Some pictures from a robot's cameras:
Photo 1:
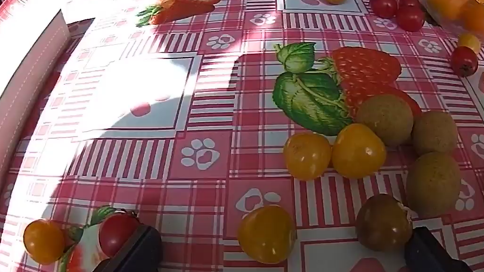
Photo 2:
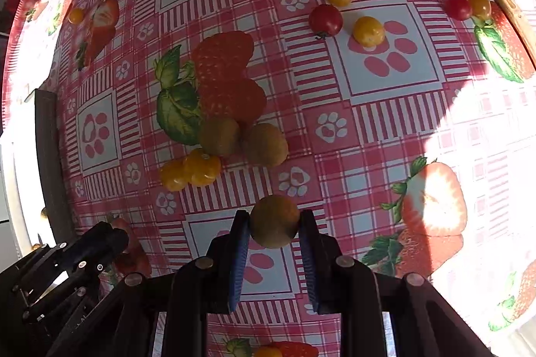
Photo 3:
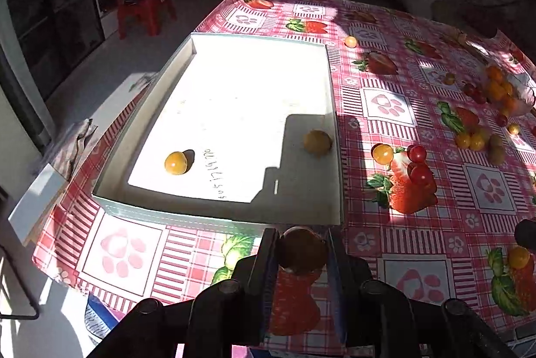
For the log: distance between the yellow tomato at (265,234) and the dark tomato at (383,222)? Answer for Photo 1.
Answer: Approximately 0.043 meters
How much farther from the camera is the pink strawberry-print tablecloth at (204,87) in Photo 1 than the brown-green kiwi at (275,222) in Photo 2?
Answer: 0.057 meters
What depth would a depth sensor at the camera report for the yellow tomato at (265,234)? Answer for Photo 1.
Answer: Approximately 0.098 meters
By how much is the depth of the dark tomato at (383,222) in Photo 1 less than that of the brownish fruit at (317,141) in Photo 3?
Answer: 0.155 meters
